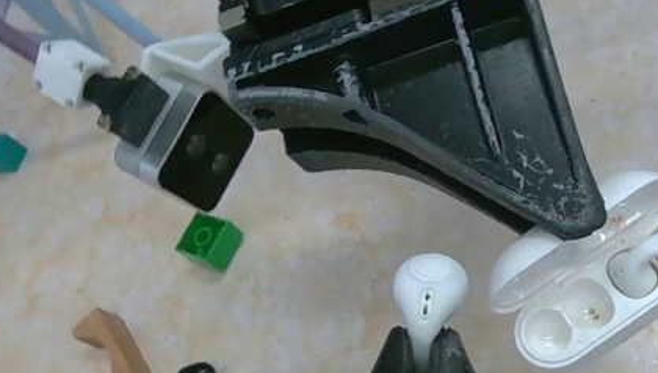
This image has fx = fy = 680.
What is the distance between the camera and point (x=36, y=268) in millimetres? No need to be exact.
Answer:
575
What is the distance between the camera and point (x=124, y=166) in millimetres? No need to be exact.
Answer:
262
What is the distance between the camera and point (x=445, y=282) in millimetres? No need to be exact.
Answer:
134
